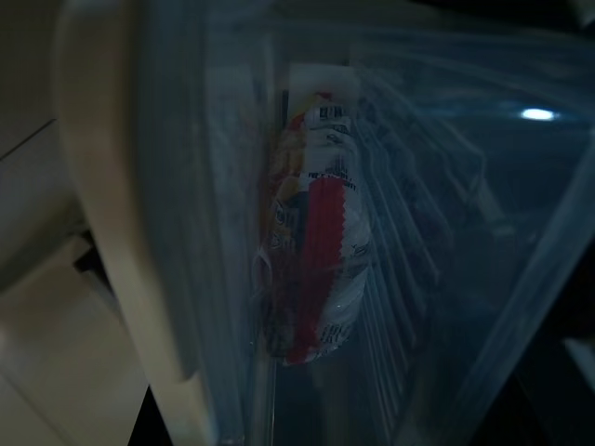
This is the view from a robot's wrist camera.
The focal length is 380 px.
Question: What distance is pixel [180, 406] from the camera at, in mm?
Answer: Around 61 mm

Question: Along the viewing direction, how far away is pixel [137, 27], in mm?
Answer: Around 124 mm

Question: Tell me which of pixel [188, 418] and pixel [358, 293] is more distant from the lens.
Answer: Pixel [358, 293]

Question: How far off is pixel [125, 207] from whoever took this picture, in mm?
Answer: Around 115 mm

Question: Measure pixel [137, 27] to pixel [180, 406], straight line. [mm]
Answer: Around 119 mm

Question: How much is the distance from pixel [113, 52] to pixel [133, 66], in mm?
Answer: Around 6 mm

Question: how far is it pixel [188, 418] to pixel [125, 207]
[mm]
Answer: Around 74 mm

